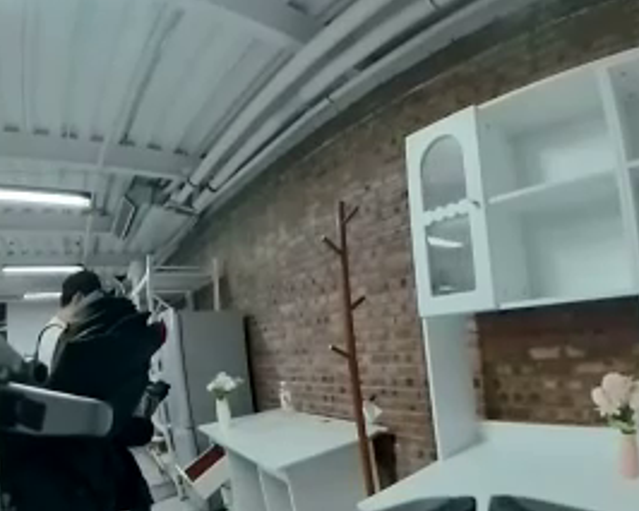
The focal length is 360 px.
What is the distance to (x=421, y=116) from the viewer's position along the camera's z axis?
1.712 m

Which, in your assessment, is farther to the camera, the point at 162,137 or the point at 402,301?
the point at 162,137

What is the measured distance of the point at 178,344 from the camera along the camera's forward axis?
277.6 centimetres

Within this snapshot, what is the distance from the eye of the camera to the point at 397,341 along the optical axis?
170.0cm

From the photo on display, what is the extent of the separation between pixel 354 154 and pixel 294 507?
1789mm

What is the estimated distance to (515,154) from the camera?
1172 mm

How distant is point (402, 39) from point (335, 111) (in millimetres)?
725

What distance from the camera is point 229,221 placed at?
3.664 meters

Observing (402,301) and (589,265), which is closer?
(589,265)

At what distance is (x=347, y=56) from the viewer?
5.855 ft

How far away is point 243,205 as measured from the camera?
3400 mm

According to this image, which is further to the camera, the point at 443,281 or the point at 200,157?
the point at 200,157

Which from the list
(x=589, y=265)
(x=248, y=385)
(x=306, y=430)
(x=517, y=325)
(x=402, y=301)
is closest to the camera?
(x=589, y=265)

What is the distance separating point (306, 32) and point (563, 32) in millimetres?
1339

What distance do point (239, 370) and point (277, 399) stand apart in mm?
431

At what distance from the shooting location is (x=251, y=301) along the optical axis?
3.136 metres

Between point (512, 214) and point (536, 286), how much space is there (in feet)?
0.858

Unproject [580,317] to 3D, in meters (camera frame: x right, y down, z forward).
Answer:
(0.840, 0.189, 0.969)

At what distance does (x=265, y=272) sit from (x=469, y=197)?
2.090 m

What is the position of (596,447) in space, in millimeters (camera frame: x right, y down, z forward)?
(815, 597, 786)

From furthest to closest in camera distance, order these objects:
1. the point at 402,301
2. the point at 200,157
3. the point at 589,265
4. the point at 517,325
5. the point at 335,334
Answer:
the point at 200,157 > the point at 335,334 > the point at 402,301 > the point at 517,325 > the point at 589,265

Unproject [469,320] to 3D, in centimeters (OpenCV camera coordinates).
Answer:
(58.6, 25.5, 135.6)

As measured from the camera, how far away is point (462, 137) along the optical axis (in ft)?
3.590
